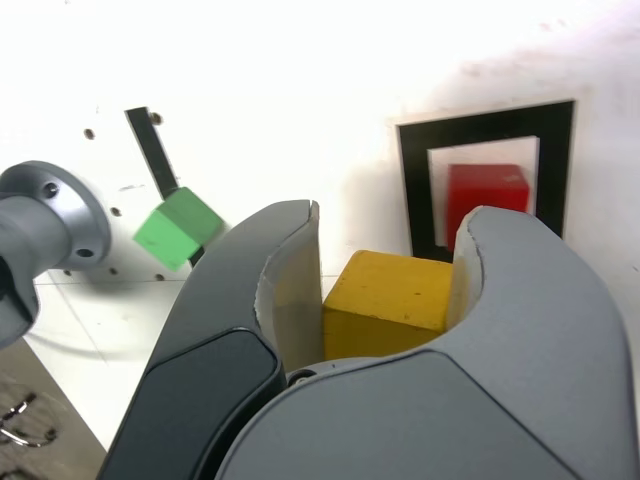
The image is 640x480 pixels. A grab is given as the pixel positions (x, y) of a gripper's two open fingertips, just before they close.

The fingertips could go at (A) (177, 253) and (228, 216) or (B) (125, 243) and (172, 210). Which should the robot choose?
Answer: A

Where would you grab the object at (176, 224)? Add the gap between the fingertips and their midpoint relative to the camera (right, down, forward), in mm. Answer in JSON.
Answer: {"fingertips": [[155, 195], [216, 249]], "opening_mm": 62, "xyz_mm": [-103, -14, 306]}

